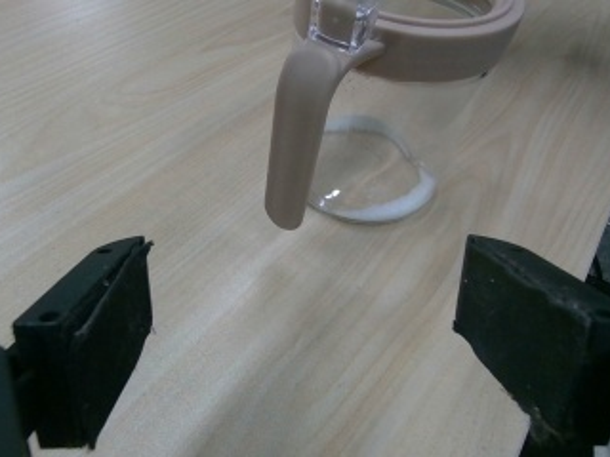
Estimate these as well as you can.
**What's the range from the camera to point column 124, row 343?**
About 80 mm.

**How far apart are point column 542, row 80 and point column 124, row 343 in real space, point to point?**
My estimate is 330 mm.

**Please tell me whether point column 540, row 21 or point column 532, row 164 is farther from the camera.**
I think point column 540, row 21.

**Find which of point column 218, row 65 and point column 397, row 307 lies farther from the camera.**
The more distant is point column 218, row 65.

**dist point column 540, row 21 to point column 2, row 275?**
Approximately 438 mm.

**How far does point column 397, row 307 sit from point column 218, row 65?**
Straight line: 201 mm.

**Quick one: depth of point column 2, row 275?**
Estimated at 161 mm.

